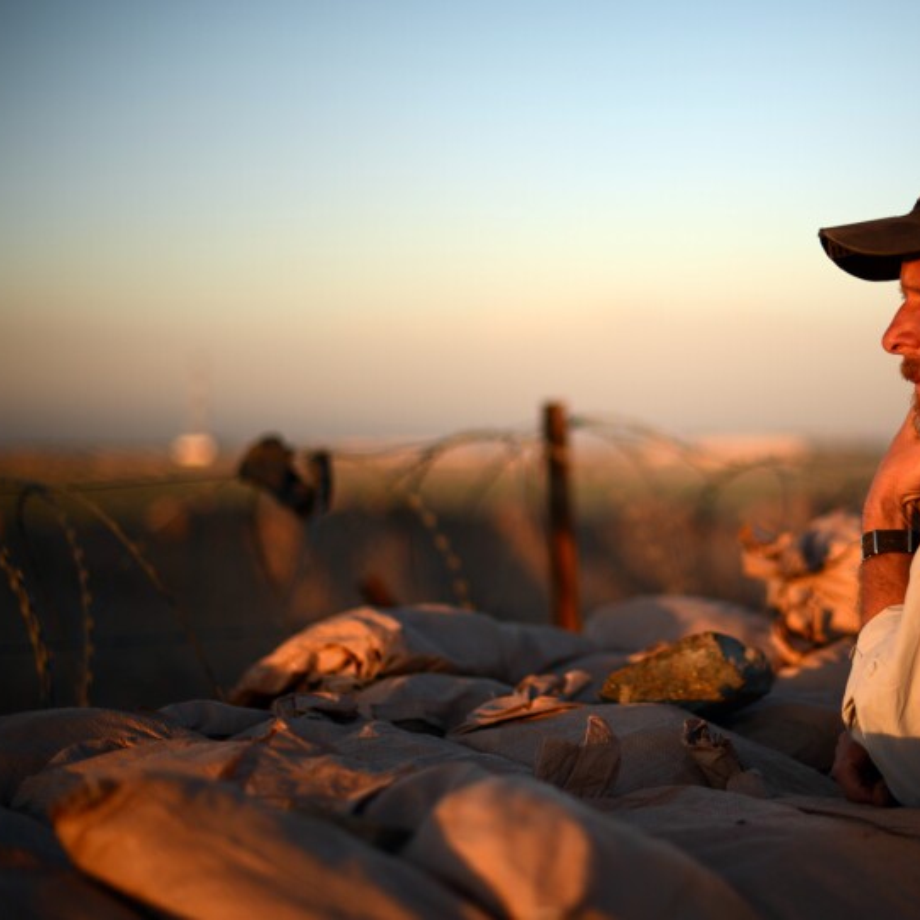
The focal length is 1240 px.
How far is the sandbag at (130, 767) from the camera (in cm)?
202.3
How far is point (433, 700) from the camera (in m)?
2.902
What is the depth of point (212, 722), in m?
2.611
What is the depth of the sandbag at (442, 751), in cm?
232.0
